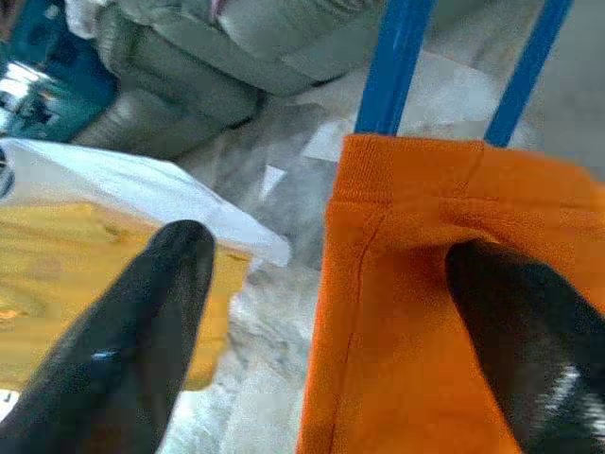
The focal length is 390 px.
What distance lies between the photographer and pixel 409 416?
103mm

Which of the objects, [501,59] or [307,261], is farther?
[307,261]

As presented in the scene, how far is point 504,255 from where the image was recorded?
0.266 feet

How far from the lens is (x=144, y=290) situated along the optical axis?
0.07 metres

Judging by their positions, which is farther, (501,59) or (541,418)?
(501,59)

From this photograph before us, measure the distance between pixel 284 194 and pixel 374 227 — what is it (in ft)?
3.63

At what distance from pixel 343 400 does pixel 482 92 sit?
91.7cm

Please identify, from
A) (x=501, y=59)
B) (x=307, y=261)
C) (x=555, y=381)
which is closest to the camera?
(x=555, y=381)

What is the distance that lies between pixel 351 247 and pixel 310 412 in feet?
0.15

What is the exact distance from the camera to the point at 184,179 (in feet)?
2.74

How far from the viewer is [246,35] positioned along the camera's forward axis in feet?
2.89

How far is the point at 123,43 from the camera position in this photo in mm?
990

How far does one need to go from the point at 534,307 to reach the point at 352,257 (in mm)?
38

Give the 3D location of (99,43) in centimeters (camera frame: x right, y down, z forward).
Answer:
(-54.2, -48.7, 100.8)

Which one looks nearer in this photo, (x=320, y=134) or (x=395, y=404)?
(x=395, y=404)

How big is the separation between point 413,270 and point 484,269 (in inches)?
0.68

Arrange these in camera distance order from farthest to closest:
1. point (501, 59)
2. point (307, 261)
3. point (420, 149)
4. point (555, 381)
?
point (307, 261), point (501, 59), point (420, 149), point (555, 381)

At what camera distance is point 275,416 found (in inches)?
39.48

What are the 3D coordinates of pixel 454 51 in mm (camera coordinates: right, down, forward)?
(367, -422, 914)

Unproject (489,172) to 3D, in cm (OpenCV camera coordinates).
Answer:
(4.5, -1.3, 9.2)

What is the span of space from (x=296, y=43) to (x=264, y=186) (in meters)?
0.48

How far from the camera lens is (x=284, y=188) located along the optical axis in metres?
1.19

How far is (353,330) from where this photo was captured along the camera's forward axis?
3.70 inches
